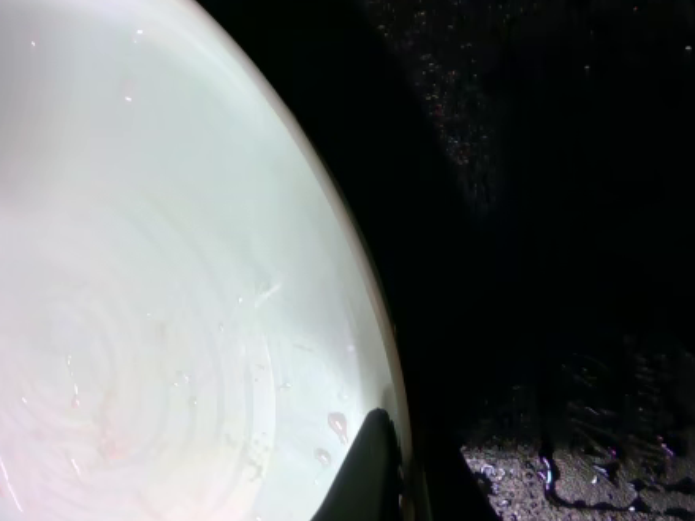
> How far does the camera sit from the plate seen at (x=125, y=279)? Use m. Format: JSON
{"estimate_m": 0.117}
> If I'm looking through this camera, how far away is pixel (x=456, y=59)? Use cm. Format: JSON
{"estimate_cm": 8.0}
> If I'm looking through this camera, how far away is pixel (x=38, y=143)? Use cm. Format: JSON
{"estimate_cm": 11.7}
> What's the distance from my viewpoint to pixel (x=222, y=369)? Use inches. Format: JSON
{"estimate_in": 4.4}
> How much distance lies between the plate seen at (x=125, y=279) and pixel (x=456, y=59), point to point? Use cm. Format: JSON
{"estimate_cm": 8.3}
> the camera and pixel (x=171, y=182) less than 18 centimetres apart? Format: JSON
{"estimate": true}
